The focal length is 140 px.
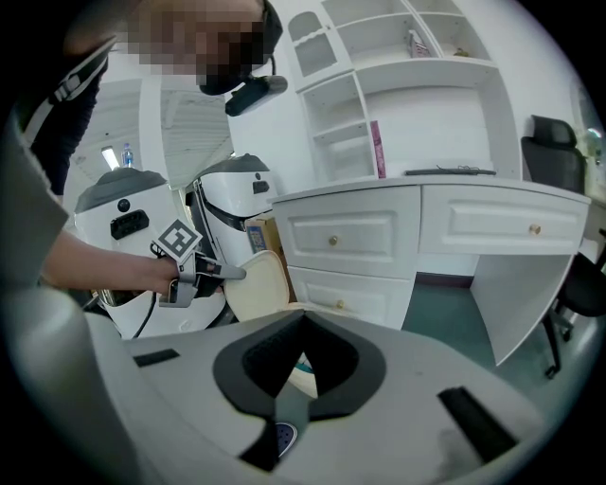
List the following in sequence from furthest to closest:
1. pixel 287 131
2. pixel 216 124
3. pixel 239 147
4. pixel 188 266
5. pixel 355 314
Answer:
pixel 216 124 → pixel 239 147 → pixel 287 131 → pixel 355 314 → pixel 188 266

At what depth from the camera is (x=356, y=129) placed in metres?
0.561

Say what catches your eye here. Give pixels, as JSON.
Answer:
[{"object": "dark chair", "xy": [558, 152]}]

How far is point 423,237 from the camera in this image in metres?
0.255

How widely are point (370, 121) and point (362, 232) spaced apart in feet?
1.704

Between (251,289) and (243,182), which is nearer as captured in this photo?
(251,289)

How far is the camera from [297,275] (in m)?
0.495

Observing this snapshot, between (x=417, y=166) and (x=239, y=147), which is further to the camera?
(x=239, y=147)

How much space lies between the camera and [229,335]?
0.066 m

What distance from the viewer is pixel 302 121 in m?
0.902

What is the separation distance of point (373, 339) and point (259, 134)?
1581 millimetres

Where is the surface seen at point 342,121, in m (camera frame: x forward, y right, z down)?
(0.744, 0.255, -0.747)

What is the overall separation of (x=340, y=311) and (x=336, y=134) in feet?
2.647

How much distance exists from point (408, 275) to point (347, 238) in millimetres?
181

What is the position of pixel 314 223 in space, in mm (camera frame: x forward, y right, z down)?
(380, 33, -41)

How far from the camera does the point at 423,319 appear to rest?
0.636 metres

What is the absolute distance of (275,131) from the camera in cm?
105.8

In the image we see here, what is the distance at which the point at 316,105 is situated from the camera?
65.8 cm
